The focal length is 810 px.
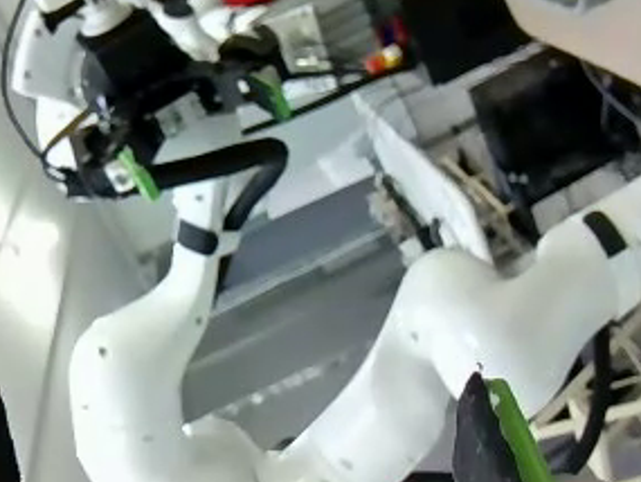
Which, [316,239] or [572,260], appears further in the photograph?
[316,239]

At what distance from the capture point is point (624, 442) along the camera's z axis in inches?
108.77

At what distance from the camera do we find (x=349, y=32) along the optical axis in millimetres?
2112

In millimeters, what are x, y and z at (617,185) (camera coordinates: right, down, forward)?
(1156, -195, 3063)

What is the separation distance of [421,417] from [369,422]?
0.053m

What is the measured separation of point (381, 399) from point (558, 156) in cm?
233.5

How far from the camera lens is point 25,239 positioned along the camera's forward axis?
13.856ft

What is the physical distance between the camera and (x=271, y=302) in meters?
5.491

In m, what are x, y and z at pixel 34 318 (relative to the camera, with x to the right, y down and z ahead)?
(-1.389, 0.395, 3.880)

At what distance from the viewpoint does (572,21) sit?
2.424 feet

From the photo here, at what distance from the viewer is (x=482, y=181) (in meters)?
3.189

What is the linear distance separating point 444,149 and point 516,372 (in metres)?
2.512

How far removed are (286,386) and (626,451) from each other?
235.1 cm

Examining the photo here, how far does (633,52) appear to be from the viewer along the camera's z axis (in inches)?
25.73

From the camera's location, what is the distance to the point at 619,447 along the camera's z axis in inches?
109.10

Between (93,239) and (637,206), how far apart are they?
508.6cm

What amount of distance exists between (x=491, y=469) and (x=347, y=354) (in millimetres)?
4733

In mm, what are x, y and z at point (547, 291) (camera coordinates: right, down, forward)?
(216, 49, 762)

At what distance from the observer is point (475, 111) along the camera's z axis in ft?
9.586
